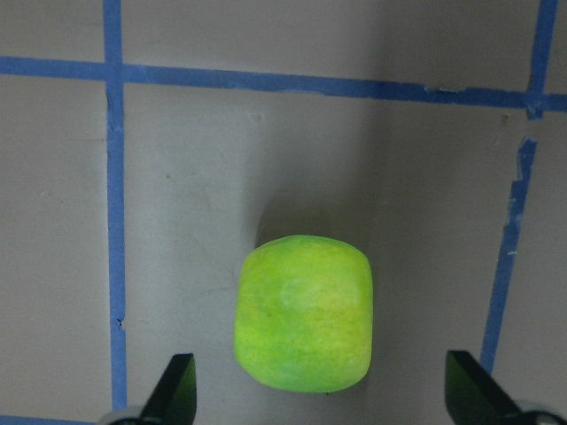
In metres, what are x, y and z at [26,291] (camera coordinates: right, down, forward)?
(-0.165, 0.049, 0.260)

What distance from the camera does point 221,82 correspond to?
0.23m

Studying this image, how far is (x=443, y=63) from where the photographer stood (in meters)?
0.23

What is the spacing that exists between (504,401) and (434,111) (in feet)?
0.54

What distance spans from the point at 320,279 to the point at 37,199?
17.8 cm

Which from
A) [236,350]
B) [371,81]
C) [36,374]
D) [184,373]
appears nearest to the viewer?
[184,373]

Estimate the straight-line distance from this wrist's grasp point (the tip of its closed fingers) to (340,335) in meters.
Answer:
0.03

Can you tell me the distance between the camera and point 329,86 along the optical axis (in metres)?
0.23

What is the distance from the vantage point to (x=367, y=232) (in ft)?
0.82

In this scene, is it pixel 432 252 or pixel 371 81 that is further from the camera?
pixel 432 252

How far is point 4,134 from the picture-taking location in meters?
0.24

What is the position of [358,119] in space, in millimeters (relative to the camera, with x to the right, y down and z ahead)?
(41, -54, 234)

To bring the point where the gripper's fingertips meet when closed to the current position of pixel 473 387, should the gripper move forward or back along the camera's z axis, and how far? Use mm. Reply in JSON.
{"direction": "back", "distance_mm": 37}

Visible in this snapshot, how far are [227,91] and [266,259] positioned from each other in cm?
9.9

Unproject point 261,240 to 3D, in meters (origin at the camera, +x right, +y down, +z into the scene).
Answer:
(-0.015, 0.016, 0.251)

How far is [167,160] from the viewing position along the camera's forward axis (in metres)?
0.24

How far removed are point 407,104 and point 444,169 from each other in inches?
1.71

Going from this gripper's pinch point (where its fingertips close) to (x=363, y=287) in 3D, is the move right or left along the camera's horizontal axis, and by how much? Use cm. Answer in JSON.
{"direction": "right", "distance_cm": 2.5}

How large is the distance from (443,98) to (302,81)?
0.262ft

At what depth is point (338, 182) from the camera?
0.24 metres

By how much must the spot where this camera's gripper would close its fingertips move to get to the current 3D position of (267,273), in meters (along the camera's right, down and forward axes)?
(-0.021, -0.029, 0.035)

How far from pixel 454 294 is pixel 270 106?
162 millimetres

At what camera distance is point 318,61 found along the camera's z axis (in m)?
0.23

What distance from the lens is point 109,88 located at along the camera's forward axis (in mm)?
231

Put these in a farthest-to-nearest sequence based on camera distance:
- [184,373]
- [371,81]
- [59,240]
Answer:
[59,240] → [371,81] → [184,373]

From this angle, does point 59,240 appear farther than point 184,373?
Yes

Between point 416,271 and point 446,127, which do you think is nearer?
point 446,127
